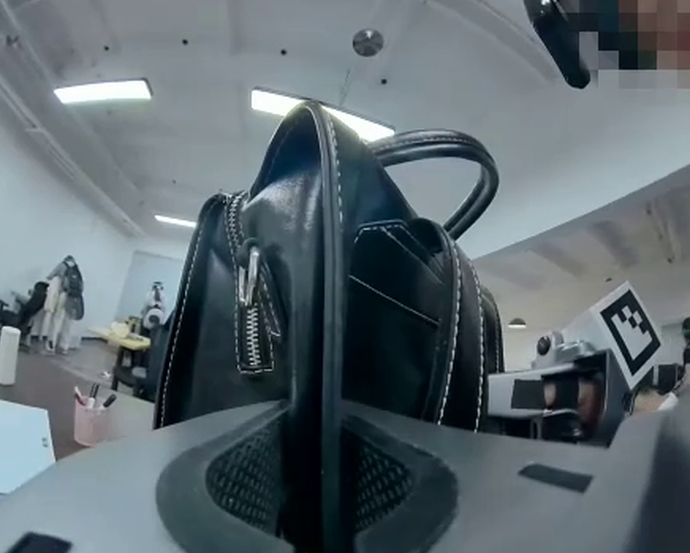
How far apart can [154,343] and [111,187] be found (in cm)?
387.1

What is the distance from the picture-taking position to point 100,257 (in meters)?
3.247

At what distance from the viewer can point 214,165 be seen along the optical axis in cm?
358.8

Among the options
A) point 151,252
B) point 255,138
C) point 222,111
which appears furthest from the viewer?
point 151,252

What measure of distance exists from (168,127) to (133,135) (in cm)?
82.1

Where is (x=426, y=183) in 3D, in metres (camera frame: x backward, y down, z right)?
(-3.571, -1.429, 1.281)

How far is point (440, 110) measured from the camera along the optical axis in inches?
93.71

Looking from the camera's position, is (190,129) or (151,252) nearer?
(190,129)

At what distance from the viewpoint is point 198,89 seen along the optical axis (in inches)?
84.31

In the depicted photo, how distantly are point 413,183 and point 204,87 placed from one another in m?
3.191

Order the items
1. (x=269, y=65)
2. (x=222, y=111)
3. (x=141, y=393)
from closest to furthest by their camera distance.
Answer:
(x=141, y=393)
(x=269, y=65)
(x=222, y=111)

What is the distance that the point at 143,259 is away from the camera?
14.034 ft

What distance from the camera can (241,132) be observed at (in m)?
2.915

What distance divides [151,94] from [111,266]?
4.166m

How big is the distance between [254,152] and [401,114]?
2225 millimetres

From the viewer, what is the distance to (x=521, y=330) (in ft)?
20.422

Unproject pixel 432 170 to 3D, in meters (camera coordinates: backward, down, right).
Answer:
(-3.281, -1.510, 1.290)

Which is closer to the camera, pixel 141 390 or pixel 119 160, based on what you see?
pixel 141 390

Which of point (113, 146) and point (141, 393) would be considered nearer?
point (141, 393)

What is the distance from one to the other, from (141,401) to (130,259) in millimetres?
5487

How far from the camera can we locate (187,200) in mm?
4484

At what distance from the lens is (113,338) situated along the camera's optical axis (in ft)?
5.326

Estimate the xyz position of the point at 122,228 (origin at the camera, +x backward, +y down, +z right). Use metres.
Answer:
(-3.821, -1.102, -4.791)
